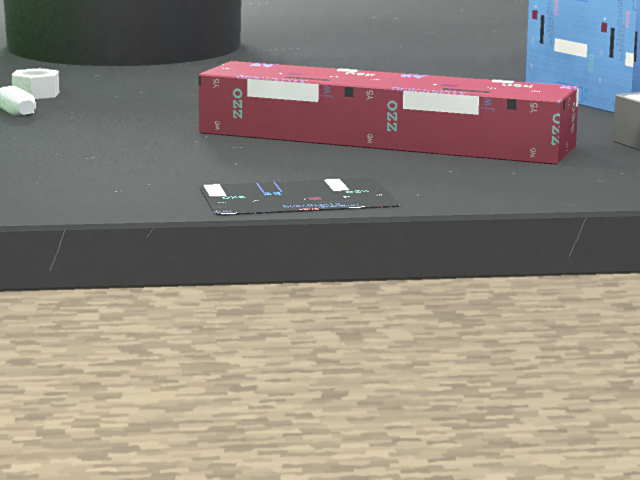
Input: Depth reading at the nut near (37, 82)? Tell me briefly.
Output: Approximately 1007 millimeters.
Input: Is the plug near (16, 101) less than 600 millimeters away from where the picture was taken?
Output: No
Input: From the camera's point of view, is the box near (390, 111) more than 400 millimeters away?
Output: Yes
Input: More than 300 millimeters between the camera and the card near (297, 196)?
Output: Yes
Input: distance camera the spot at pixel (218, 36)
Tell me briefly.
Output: Looks like 1153 millimeters.
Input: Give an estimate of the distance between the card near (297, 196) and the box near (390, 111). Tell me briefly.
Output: Best guess: 113 millimeters.
